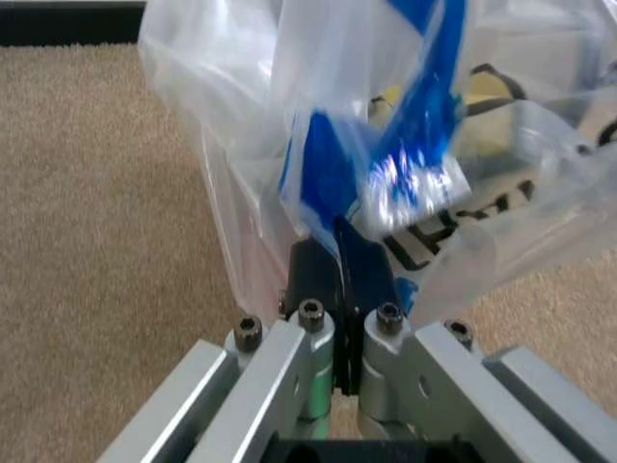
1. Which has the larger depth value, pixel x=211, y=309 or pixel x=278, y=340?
pixel x=211, y=309
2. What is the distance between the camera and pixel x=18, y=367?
0.307 m
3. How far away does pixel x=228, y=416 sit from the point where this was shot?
0.062 m
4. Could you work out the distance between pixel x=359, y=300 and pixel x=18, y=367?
0.374 m
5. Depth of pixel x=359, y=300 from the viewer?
0.097 m
